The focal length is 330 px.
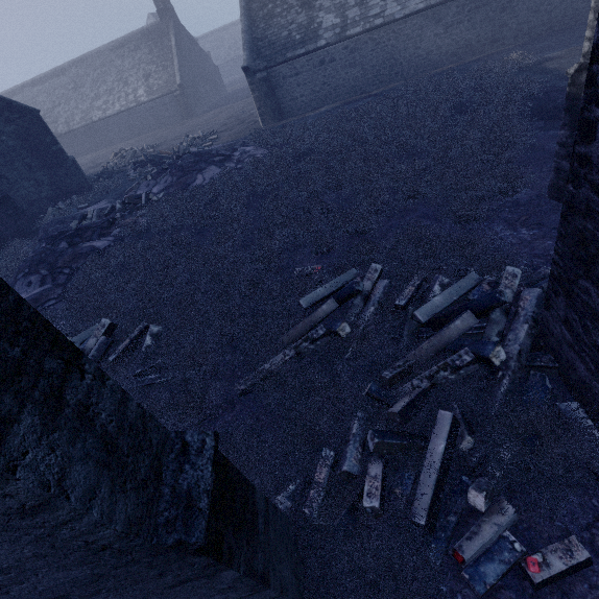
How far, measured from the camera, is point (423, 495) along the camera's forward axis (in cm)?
317

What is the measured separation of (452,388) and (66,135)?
4897 centimetres

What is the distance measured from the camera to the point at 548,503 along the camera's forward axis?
3226 mm

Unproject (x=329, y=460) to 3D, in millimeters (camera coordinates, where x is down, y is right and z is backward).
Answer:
(1720, 316, -3656)

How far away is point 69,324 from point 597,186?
9630 mm

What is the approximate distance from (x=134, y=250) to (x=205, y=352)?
618 cm

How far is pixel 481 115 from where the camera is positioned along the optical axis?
9755mm

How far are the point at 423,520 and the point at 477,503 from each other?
0.54m

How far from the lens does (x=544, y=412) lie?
11.1ft

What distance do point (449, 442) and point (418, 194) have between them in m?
6.12

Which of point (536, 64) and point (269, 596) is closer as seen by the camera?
point (269, 596)

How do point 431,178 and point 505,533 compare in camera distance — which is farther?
point 431,178

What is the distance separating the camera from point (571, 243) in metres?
3.19

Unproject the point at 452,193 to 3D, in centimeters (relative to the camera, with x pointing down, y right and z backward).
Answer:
(-229, 328, -714)

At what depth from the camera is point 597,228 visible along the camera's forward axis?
9.08ft

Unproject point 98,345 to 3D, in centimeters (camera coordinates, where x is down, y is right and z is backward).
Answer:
(87, -382, -633)

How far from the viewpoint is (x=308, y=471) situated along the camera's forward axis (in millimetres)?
3755

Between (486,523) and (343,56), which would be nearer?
(486,523)

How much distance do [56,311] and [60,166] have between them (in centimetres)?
1383

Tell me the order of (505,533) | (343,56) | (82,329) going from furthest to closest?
(343,56), (82,329), (505,533)

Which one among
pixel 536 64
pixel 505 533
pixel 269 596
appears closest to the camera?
pixel 269 596

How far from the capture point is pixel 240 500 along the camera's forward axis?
2444 mm

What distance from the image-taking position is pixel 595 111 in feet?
8.24
